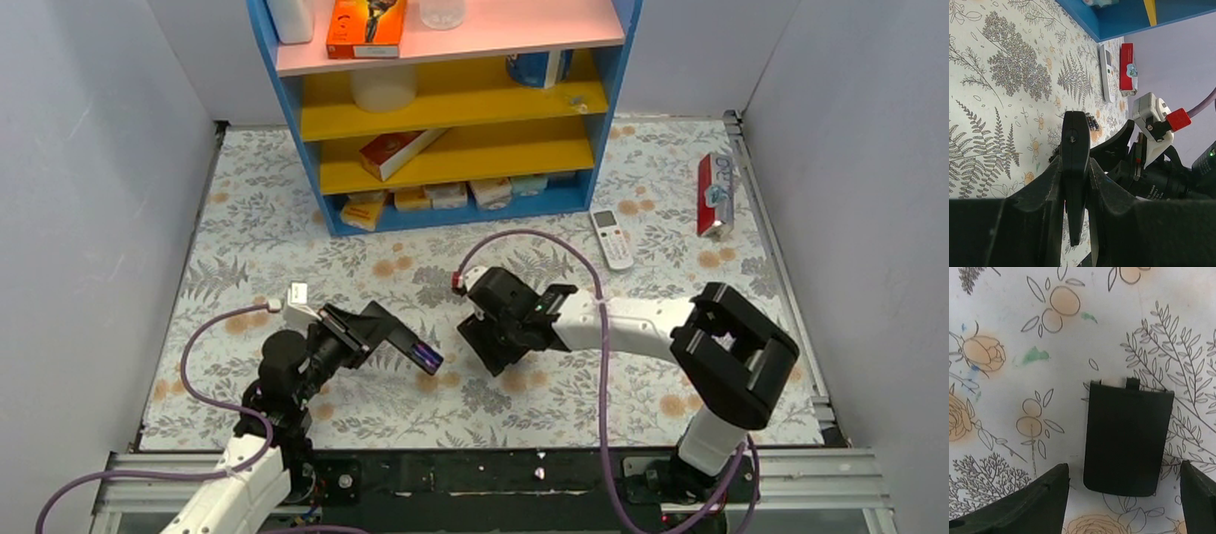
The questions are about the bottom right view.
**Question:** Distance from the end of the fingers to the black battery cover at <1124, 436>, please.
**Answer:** The black battery cover at <1124, 436> sits 20 millimetres from the gripper's fingertips.

